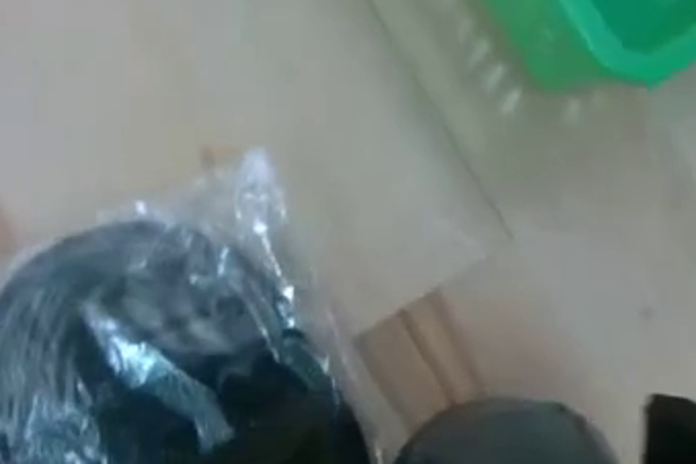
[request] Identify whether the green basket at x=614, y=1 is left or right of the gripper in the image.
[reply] Right
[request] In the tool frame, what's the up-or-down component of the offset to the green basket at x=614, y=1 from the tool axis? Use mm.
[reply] Up 66 mm
